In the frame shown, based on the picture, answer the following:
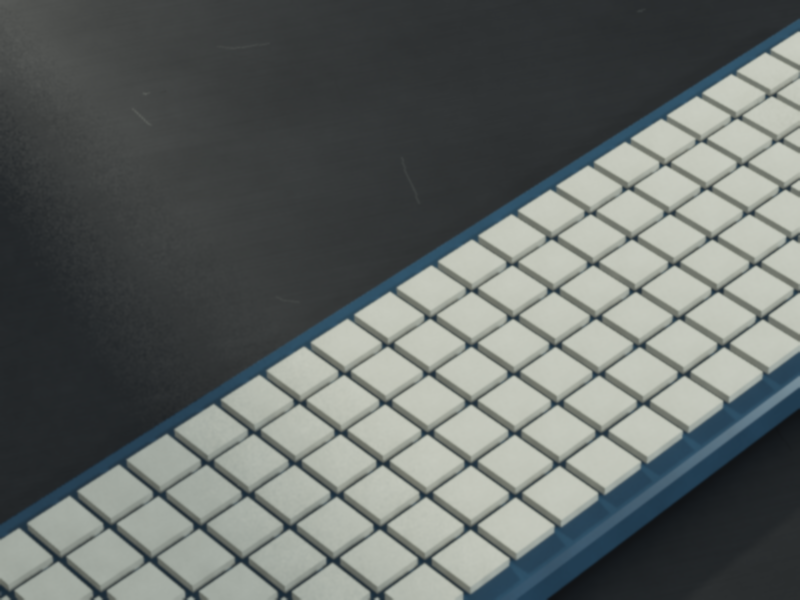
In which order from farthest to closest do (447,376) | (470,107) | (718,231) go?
1. (470,107)
2. (718,231)
3. (447,376)

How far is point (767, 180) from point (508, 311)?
11.2cm

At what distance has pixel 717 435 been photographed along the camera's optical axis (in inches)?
30.33

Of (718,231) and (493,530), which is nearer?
(493,530)

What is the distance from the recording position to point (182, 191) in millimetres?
889

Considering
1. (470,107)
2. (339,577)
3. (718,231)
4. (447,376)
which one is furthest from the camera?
(470,107)

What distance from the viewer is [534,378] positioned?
30.99 inches

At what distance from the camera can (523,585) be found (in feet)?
2.382

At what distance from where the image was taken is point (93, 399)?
809 mm

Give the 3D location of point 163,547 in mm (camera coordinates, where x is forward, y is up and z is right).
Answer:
(738, -73, -70)

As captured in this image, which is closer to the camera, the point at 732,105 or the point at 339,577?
the point at 339,577

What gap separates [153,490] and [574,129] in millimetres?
240

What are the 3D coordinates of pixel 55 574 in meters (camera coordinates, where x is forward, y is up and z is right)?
(0.728, -0.080, -0.101)

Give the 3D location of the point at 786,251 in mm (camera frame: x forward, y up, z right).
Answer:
(831, 16, 129)

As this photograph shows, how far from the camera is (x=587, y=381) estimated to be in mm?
790

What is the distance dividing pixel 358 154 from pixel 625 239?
0.375 ft

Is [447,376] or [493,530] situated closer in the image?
[493,530]

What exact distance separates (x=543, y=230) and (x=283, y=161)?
0.110 meters

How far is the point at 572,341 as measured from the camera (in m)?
0.800

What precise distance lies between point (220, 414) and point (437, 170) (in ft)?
0.524

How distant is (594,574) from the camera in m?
0.747

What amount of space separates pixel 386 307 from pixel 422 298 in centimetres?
1.3

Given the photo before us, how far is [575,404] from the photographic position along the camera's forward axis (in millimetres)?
778
